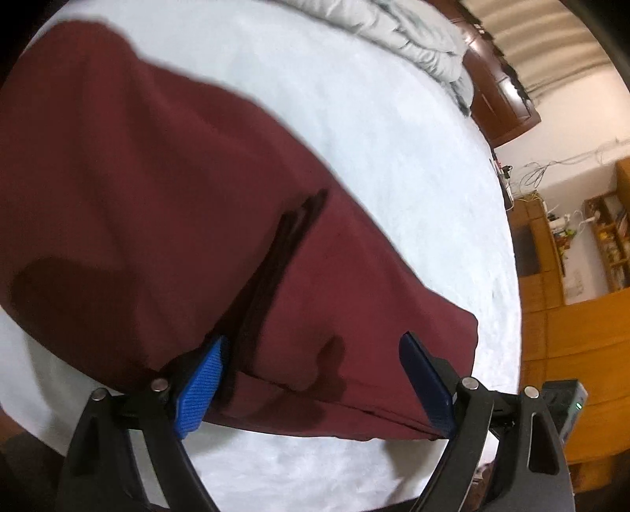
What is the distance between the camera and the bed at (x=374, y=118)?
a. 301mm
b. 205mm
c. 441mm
a
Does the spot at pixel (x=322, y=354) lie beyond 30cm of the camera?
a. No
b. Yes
a
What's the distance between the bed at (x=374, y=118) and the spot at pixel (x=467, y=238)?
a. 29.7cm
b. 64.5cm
a
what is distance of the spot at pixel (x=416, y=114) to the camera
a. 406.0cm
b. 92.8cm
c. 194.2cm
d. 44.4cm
d
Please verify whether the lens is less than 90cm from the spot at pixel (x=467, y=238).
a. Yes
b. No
a
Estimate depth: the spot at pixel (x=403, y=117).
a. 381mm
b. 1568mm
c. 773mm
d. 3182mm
a
